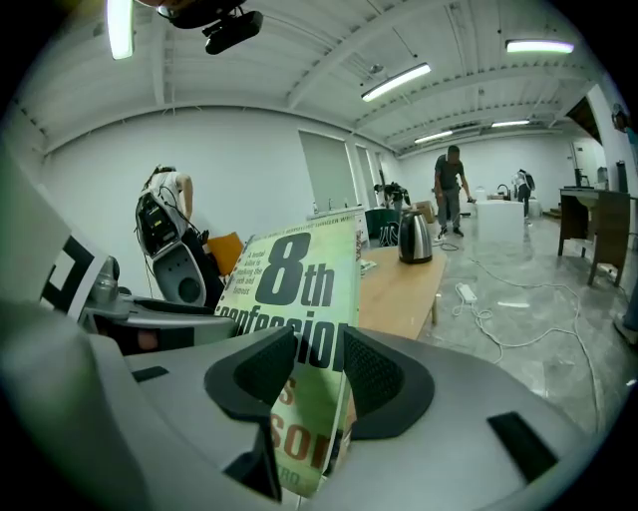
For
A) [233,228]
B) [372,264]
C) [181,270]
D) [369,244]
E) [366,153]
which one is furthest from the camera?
[366,153]

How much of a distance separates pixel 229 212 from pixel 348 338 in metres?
2.15

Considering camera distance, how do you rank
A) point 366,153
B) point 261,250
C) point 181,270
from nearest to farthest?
point 261,250 → point 181,270 → point 366,153

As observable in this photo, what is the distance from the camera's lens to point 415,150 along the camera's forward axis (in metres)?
4.16

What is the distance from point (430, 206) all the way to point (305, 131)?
406.0cm

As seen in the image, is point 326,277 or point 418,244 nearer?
point 326,277

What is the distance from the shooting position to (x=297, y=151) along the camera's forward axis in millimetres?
2389

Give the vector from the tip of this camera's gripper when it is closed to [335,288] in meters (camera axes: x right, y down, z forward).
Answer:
(0.021, -0.026, 0.004)

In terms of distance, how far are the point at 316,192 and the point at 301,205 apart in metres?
0.48

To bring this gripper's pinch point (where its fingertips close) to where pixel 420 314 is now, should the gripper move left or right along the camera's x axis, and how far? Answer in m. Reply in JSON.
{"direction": "right", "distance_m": 0.256}

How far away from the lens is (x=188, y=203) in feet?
2.80

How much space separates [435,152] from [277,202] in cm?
557.7

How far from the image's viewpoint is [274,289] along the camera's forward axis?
0.13m

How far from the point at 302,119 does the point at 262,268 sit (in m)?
3.53

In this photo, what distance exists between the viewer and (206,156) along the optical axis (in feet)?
4.94

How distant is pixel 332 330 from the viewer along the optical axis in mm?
99

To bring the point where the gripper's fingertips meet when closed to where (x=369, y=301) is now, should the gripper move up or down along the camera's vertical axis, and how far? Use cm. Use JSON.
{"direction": "down", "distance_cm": 9.1}

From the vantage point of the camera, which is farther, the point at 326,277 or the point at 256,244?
the point at 256,244

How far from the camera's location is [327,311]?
0.10 m

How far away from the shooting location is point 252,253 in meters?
0.16

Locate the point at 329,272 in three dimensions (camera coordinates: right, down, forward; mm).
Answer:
(10, 16, 118)

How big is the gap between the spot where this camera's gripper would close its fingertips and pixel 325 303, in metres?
0.02

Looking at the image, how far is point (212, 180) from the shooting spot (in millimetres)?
1601

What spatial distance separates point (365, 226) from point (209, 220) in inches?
100.10

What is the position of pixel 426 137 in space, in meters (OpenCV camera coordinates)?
(3.275, -3.495, 3.222)

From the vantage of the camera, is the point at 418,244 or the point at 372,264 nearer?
the point at 418,244

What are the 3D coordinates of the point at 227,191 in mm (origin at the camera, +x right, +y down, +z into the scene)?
(-1193, -832, 1743)
